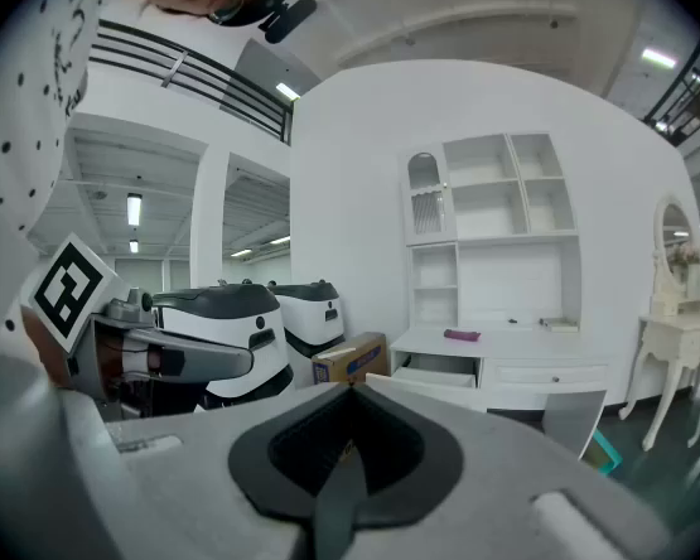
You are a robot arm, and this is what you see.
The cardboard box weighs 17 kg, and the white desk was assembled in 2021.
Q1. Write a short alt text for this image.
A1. A wide-angle view from a gripper facing a white desk with shelves in a large indoor space.

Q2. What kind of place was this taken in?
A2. A large white indoor room with a railed upper level

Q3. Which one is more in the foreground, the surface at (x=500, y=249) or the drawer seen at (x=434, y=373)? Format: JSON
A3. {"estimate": "drawer seen at (x=434, y=373)"}

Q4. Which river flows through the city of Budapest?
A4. The Danube flows through Budapest.

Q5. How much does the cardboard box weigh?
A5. The cardboard box weighs 17 kg.

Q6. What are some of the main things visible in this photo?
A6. White desk with shelves, cardboard box, black-and-white machines, vanity table, square marker, gripper

